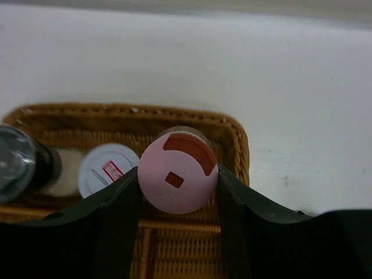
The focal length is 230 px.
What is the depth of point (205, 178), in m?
0.132
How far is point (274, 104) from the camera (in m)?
0.329
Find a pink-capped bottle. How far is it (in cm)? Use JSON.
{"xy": [174, 192], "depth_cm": 13.4}
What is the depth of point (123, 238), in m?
0.098
